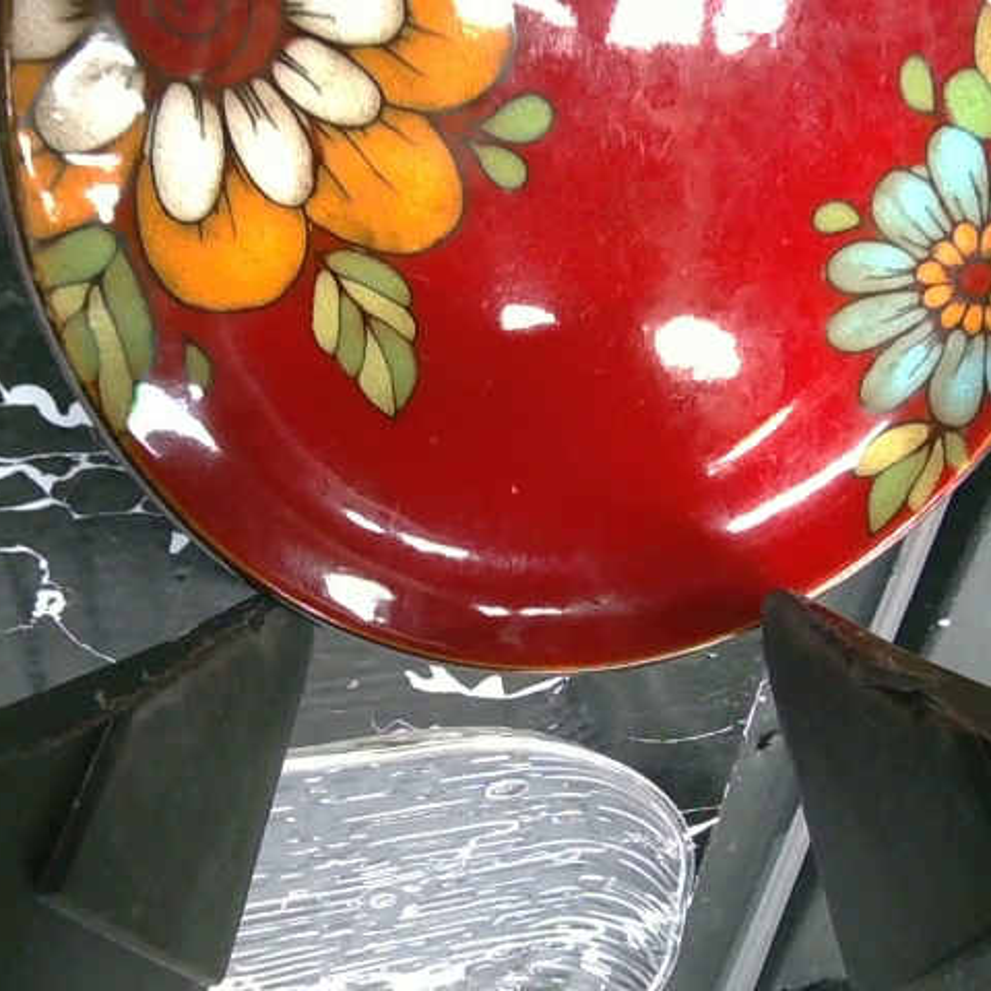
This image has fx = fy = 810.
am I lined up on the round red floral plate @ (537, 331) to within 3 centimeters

no

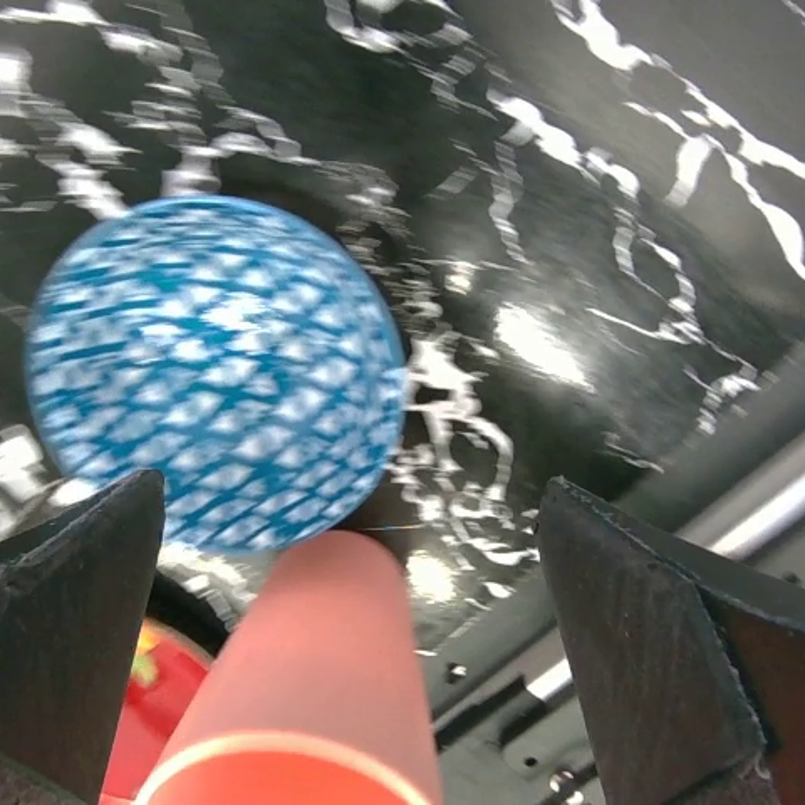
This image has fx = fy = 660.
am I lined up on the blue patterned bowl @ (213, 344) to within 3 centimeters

no

